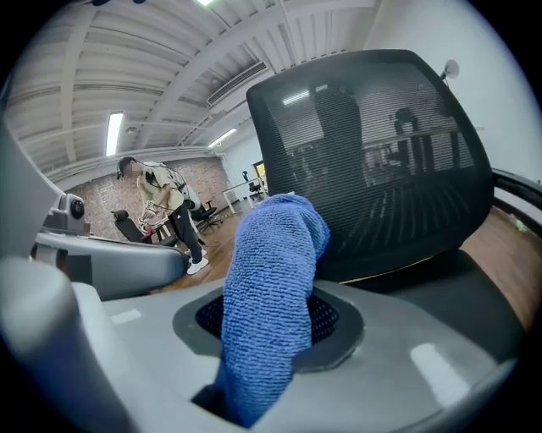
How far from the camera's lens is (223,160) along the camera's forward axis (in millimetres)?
5003

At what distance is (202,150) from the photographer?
4256 mm

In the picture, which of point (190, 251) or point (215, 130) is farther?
point (215, 130)

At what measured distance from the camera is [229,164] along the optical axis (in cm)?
506.6

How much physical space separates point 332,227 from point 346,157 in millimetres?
108

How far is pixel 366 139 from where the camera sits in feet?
0.508

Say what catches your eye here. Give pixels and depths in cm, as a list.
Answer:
- blue cloth (271,297): 5.1 cm

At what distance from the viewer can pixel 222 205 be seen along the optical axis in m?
5.104

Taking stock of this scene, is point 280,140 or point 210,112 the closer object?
point 280,140

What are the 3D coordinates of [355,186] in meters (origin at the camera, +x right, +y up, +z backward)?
(0.129, 0.039, -0.165)

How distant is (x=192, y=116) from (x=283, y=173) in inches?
154.60

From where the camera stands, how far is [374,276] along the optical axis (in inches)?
7.95

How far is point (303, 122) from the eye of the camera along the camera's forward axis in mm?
189

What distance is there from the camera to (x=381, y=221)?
165 millimetres

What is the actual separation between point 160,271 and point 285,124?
0.846 feet

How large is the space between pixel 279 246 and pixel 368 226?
0.186 m

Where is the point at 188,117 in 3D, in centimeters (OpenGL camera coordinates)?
(-205.2, 246.5, -255.6)
